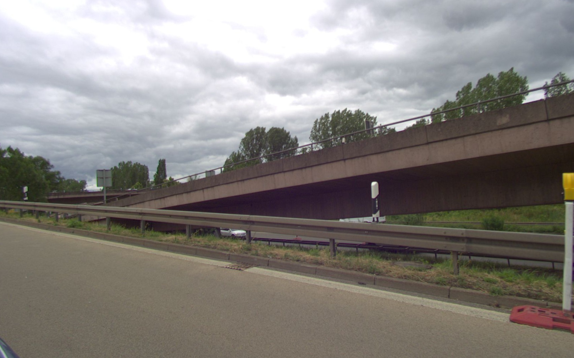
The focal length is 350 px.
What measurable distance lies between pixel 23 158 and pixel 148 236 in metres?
15.7

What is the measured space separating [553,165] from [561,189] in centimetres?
83

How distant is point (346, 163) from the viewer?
1278 centimetres

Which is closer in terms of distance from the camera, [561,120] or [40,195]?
[561,120]

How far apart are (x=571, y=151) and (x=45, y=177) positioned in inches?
1973

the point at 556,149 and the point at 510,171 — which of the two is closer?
the point at 556,149

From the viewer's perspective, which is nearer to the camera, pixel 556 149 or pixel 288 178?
pixel 556 149

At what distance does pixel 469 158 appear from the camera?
10.3 meters

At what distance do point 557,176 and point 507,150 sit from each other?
13.8ft

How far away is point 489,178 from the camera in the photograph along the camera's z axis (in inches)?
532

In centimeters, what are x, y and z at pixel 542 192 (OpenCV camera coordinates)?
(894, 44, 1252)

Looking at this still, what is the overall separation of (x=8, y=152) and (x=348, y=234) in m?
36.2

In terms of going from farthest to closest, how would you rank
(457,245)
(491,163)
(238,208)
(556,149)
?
(457,245)
(238,208)
(491,163)
(556,149)

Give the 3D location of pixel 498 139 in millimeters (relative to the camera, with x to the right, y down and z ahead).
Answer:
(5806, -1059, 9794)

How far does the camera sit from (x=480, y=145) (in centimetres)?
1003

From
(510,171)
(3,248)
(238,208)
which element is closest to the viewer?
(3,248)

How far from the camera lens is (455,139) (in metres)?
10.5

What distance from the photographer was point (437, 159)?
10800mm

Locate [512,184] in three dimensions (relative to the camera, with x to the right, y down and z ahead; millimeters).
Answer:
(8227, 201, 13032)

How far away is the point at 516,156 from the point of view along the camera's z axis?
35.2ft

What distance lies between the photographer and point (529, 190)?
501 inches

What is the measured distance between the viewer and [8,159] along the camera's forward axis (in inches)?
1391

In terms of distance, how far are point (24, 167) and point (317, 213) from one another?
31884mm
